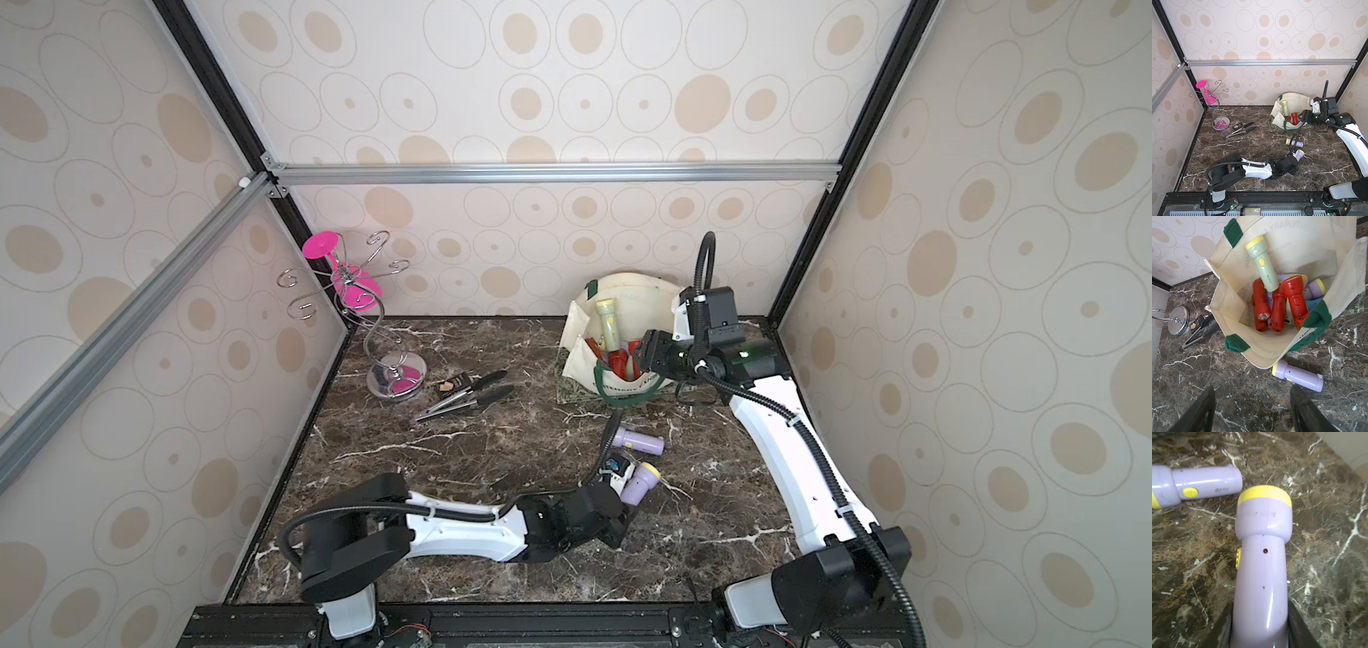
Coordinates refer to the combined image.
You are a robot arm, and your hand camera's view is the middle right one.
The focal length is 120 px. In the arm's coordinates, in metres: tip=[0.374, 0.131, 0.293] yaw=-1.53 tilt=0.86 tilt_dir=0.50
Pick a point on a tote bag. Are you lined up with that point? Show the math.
Tote bag: pixel (1229, 291)
Spot straight below the gripper: (1297, 371)
Gap right in the image ≈ -0.104 m
Gap up in the image ≈ 0.157 m
Image right, in the arm's axes = (cos(yaw), sin(yaw)) = (cos(-1.53), sin(-1.53)) = (0.041, -0.999)
Image up, in the arm's axes = (-sin(yaw), cos(yaw)) = (0.999, 0.041)
Move = gap right × image right + gap up × image up = -0.104 × (0.041, -0.999) + 0.157 × (0.999, 0.041) = (0.153, 0.110) m
New position = tip + move = (0.374, 0.131) + (0.153, 0.110) = (0.527, 0.241) m
Length of the move = √(0.153² + 0.110²) = 0.188 m
Lined up (within 0.02 m)? 0.188 ≥ 0.02, so no
